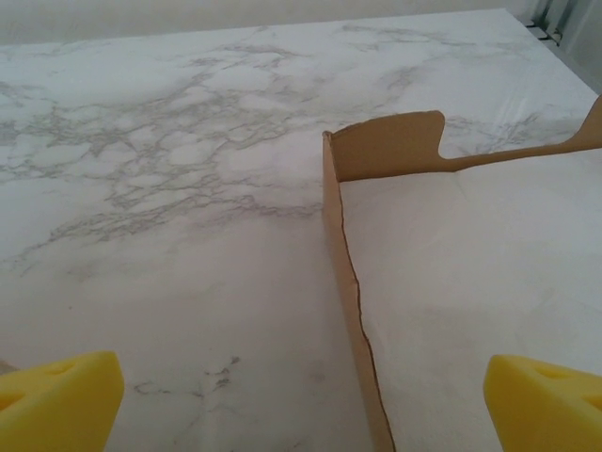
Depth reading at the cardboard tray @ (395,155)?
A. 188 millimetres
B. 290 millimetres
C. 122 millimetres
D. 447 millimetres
A. 188 millimetres
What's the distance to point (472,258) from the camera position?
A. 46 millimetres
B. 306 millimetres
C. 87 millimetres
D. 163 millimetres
D. 163 millimetres
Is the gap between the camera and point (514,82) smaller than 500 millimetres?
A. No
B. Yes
B. Yes
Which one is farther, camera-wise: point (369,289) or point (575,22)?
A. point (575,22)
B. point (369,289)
A. point (575,22)
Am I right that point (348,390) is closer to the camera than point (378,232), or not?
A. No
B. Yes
B. Yes
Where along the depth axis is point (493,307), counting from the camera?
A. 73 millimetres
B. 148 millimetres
B. 148 millimetres
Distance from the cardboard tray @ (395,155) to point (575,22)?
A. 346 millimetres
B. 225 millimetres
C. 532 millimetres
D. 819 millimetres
A. 346 millimetres
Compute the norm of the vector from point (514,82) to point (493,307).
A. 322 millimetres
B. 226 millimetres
B. 226 millimetres
